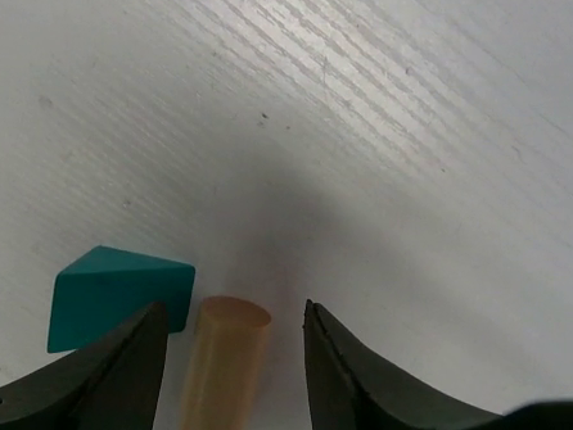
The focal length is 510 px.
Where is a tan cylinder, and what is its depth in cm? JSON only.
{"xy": [234, 326], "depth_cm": 15.5}
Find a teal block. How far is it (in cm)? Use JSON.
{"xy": [111, 283], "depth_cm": 15.3}
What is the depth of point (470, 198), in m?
0.163
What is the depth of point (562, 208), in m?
0.162
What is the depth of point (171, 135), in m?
0.162
